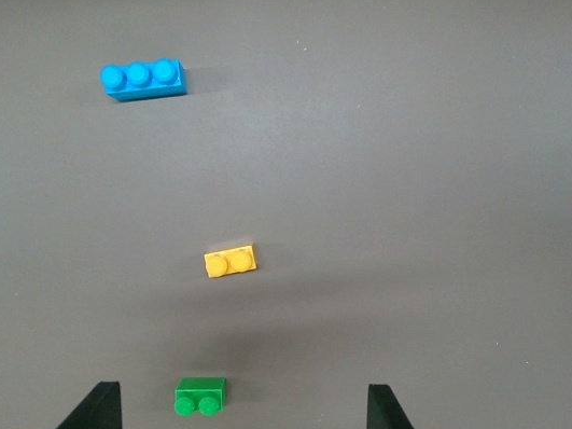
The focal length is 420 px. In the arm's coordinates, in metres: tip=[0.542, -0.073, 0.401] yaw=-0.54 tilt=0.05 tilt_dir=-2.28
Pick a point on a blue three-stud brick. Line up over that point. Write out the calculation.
Blue three-stud brick: pixel (159, 79)
Spot straight below the gripper: (267, 241)
Error right in the picture ≈ -0.126 m
Error up in the picture ≈ 0.206 m
Picture right, in the arm's axes = (cos(yaw), sin(yaw)) = (cos(-0.54), sin(-0.54)) = (0.858, -0.514)
Picture up, in the arm's axes = (-sin(yaw), cos(yaw)) = (0.514, 0.858)
Move = error right × picture right + error up × picture up = -0.126 × (0.858, -0.514) + 0.206 × (0.514, 0.858) = (-0.002, 0.242) m
New position = tip + move = (0.542, -0.073) + (-0.002, 0.242) = (0.540, 0.169) m
Length of the move = √((-0.002)² + 0.242²) = 0.242 m
Lined up to begin with (within 0.02 m)? 0.242 ≥ 0.02, so no
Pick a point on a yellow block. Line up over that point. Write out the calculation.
Yellow block: pixel (237, 260)
Spot straight below the gripper: (267, 241)
Error right in the picture ≈ -0.038 m
Error up in the picture ≈ -0.018 m
Picture right, in the arm's axes = (cos(yaw), sin(yaw)) = (cos(-0.54), sin(-0.54)) = (0.858, -0.514)
Picture up, in the arm's axes = (-sin(yaw), cos(yaw)) = (0.514, 0.858)
Move = error right × picture right + error up × picture up = -0.038 × (0.858, -0.514) + (-0.018) × (0.514, 0.858) = (-0.042, 0.004) m
New position = tip + move = (0.542, -0.073) + (-0.042, 0.004) = (0.500, -0.069) m
Length of the move = √((-0.042)² + 0.004²) = 0.042 m
Lined up to begin with (within 0.02 m)? 0.042 ≥ 0.02, so no
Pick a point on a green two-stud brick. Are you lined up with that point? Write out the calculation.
Green two-stud brick: pixel (203, 395)
Spot straight below the gripper: (267, 241)
Error right in the picture ≈ -0.090 m
Error up in the picture ≈ -0.202 m
Picture right, in the arm's axes = (cos(yaw), sin(yaw)) = (cos(-0.54), sin(-0.54)) = (0.858, -0.514)
Picture up, in the arm's axes = (-sin(yaw), cos(yaw)) = (0.514, 0.858)
Move = error right × picture right + error up × picture up = -0.090 × (0.858, -0.514) + (-0.202) × (0.514, 0.858) = (-0.181, -0.127) m
New position = tip + move = (0.542, -0.073) + (-0.181, -0.127) = (0.361, -0.200) m
Length of the move = √((-0.181)² + (-0.127)²) = 0.221 m
Lined up (within 0.02 m)? 0.221 ≥ 0.02, so no
